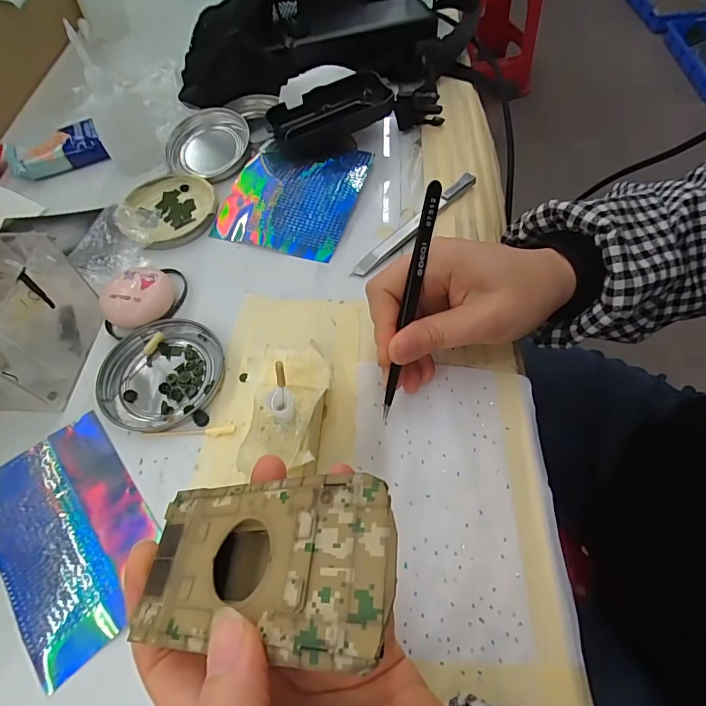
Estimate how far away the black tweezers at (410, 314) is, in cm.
23.5
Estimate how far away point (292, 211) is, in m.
0.349
